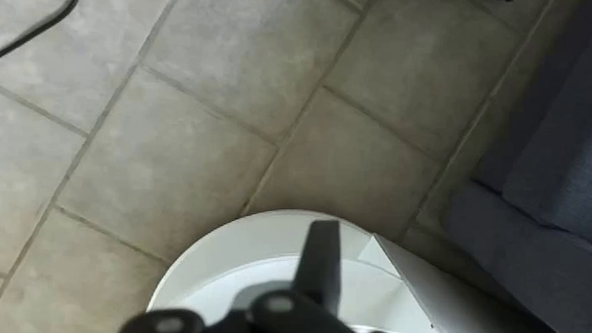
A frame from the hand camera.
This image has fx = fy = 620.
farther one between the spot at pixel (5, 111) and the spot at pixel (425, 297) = spot at pixel (5, 111)
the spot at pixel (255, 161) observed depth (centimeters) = 115.9
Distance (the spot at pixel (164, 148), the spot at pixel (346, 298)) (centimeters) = 43.9
